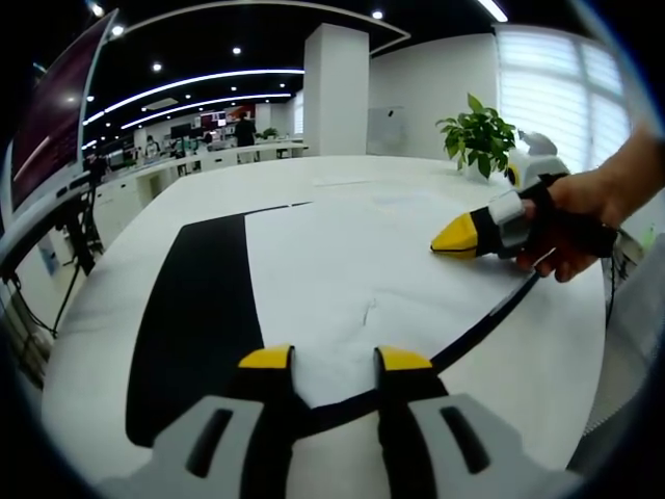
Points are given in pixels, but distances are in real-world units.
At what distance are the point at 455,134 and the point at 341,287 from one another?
897 mm

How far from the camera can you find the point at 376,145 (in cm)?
334.9

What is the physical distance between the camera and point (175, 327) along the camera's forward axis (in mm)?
126

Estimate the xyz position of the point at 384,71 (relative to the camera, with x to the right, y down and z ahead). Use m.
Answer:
(0.881, -3.151, 2.842)

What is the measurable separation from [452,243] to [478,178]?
0.764 meters

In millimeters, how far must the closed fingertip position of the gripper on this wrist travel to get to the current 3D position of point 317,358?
15

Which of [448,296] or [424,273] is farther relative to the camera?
[424,273]

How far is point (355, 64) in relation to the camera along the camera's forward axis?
2168 millimetres

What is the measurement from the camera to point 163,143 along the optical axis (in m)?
3.871

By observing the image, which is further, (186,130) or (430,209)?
(186,130)

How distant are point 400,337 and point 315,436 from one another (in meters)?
0.079

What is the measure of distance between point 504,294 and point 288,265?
20.1 centimetres

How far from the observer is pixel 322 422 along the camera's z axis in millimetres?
84

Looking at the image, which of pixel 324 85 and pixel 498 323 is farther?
pixel 324 85

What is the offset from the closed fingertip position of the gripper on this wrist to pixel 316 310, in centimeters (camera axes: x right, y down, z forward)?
(-1.7, -1.5, 3.5)

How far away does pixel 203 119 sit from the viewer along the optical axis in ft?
11.455

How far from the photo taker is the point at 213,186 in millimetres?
523

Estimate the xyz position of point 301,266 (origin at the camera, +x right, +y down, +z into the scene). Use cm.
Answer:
(-3.0, 1.6, 19.8)

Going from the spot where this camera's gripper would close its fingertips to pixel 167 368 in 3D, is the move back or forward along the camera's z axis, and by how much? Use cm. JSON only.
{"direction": "back", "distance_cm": 2.0}

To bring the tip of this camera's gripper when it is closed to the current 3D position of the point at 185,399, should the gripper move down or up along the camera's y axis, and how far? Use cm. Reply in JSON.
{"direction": "down", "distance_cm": 2.9}

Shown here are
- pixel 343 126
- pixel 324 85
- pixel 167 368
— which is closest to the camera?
pixel 167 368

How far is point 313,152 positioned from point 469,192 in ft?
8.549

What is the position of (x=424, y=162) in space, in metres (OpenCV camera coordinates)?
(0.494, -0.479, 1.071)

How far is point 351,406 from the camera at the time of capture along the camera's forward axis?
0.300 feet

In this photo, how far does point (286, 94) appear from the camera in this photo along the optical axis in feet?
17.839

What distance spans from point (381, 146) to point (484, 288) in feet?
12.078

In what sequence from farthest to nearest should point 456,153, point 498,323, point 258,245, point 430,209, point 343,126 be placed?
point 343,126 > point 456,153 > point 430,209 > point 258,245 > point 498,323
